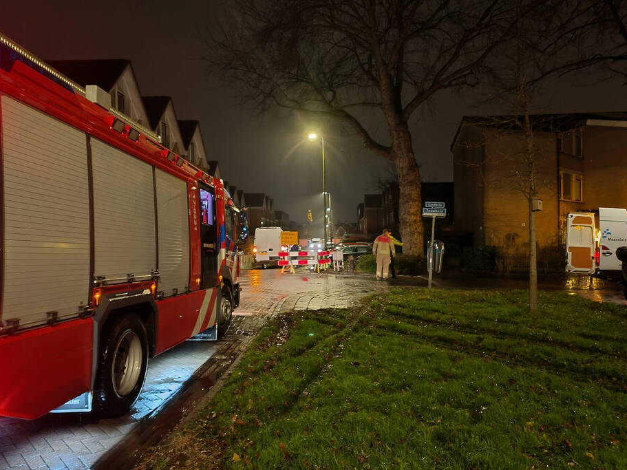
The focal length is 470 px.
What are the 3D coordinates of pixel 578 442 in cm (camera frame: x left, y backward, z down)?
(-197, -352, 154)

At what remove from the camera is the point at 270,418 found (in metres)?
4.22

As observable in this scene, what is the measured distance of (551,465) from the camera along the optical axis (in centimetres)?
320

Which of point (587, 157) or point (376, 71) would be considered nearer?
point (376, 71)

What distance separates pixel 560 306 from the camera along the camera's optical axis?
33.0 ft

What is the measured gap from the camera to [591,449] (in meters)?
3.42

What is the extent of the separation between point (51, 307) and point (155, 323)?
1.74 m

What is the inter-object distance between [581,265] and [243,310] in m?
14.5

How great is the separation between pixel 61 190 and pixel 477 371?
457 cm

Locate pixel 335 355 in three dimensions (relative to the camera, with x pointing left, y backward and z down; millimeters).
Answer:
(-298, -6427, 1636)

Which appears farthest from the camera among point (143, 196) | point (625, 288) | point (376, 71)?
point (376, 71)

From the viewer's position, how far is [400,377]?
17.0 feet

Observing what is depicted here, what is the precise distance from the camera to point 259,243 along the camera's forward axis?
1224 inches

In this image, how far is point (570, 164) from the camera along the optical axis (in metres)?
28.3

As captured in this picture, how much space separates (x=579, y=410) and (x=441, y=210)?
31.4 feet

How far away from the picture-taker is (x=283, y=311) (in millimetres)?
10692

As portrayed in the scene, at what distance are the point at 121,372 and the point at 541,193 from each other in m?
27.4

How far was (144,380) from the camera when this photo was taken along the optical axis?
4.88 meters

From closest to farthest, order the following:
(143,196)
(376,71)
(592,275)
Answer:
(143,196) → (592,275) → (376,71)

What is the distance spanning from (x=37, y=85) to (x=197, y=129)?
34.5m

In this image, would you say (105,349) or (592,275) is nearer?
(105,349)

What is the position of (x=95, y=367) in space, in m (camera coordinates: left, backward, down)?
(1.82, -3.94, 1.11)

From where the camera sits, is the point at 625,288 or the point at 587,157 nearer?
the point at 625,288
